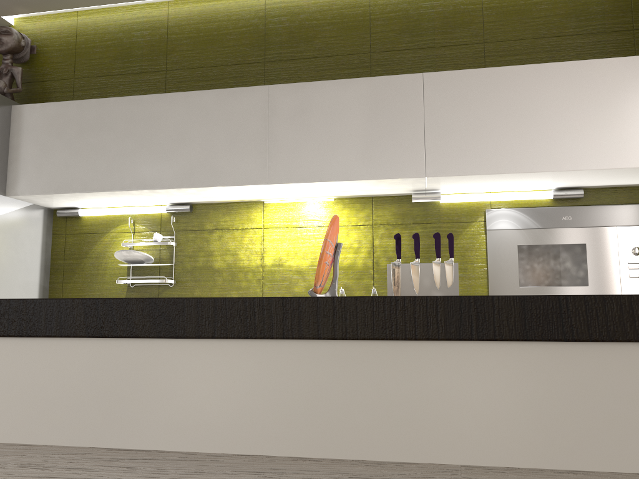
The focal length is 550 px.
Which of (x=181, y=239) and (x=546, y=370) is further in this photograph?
(x=181, y=239)

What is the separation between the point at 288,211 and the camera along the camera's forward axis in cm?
261

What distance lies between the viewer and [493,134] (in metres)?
2.15

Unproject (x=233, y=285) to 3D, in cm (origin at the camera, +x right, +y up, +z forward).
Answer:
(-41, -22, 262)

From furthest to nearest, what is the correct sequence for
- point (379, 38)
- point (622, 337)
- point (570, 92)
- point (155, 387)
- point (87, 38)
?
1. point (87, 38)
2. point (379, 38)
3. point (570, 92)
4. point (155, 387)
5. point (622, 337)

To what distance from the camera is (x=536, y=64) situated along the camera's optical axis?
215cm

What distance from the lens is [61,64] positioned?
9.66 ft

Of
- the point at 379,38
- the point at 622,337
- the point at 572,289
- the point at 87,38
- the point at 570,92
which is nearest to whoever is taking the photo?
the point at 622,337

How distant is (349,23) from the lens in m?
2.67

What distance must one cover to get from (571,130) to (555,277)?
2.06 ft

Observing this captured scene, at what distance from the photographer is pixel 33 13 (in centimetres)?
291

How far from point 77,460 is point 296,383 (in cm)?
50

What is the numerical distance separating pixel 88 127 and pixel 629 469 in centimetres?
245

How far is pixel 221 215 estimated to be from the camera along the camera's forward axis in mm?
2671

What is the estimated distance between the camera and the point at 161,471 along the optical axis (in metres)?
0.92

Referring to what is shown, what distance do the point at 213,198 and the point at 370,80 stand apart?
893 millimetres

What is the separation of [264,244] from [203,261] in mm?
309

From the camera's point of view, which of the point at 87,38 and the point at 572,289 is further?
the point at 87,38

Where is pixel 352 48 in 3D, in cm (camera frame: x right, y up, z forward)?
(16, 92, 265)

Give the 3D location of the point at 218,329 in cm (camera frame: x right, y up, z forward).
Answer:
(-13, -11, 71)

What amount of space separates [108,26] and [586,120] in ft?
7.80

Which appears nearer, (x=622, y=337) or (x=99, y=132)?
(x=622, y=337)

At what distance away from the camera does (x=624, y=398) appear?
2.03 feet
